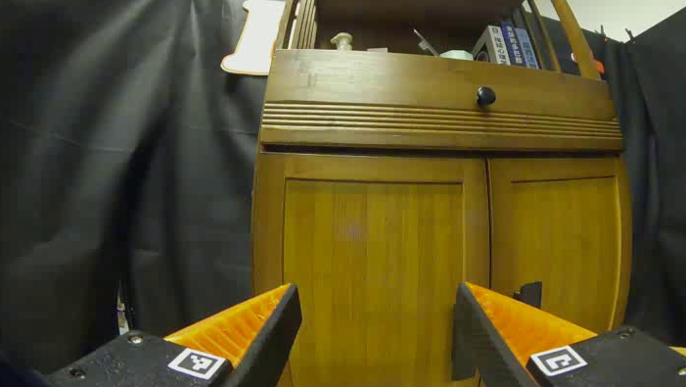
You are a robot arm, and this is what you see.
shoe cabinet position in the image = 436,120
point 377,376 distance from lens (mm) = 295
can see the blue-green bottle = No.
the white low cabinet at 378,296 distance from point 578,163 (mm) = No white low cabinet in view.
